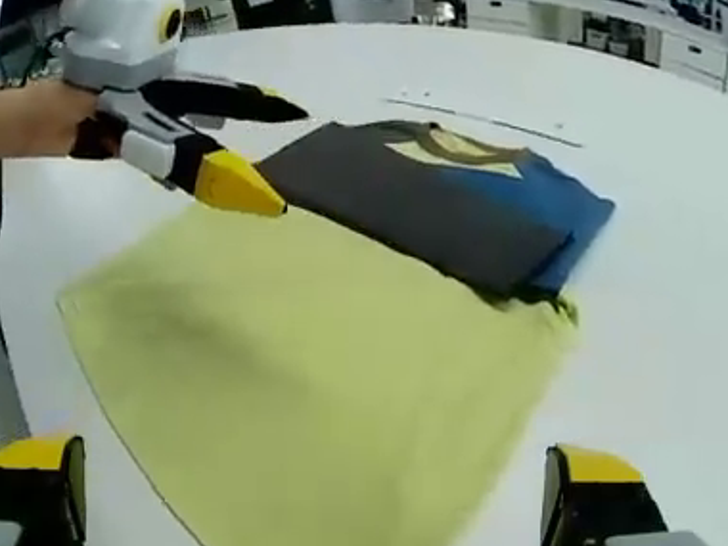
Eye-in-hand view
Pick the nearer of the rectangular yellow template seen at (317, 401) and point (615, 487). Point (615, 487)
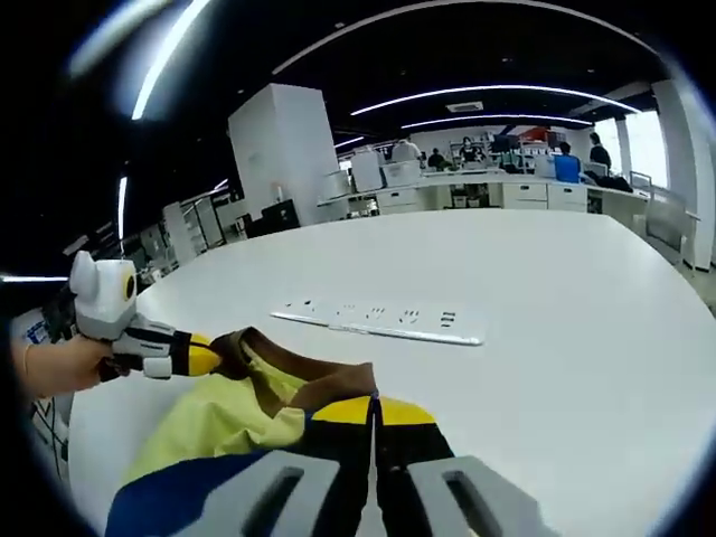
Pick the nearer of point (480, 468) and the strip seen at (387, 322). Point (480, 468)
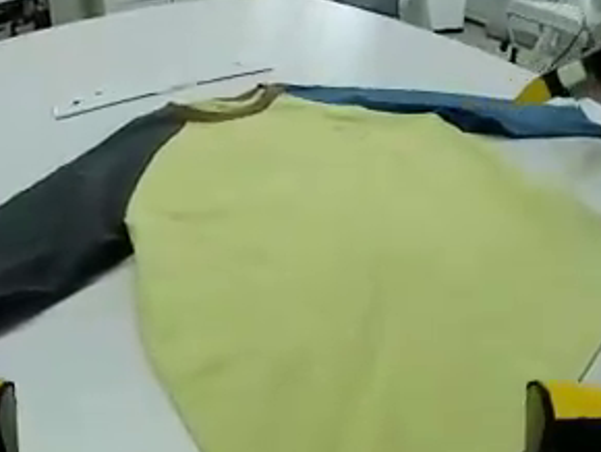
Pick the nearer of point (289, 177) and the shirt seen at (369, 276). The shirt seen at (369, 276)
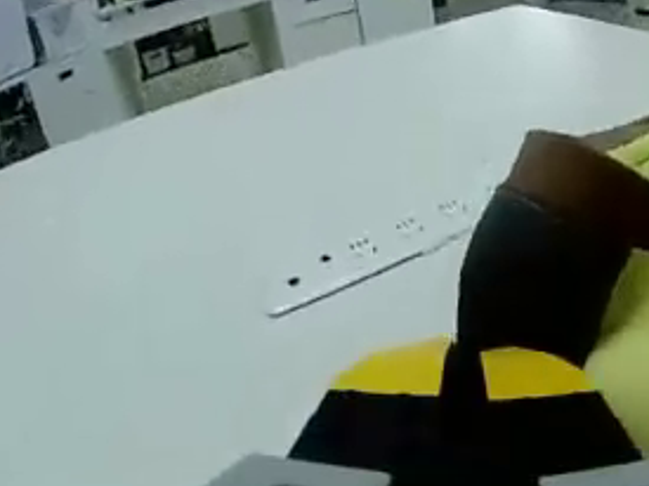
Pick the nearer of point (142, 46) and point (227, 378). Point (227, 378)
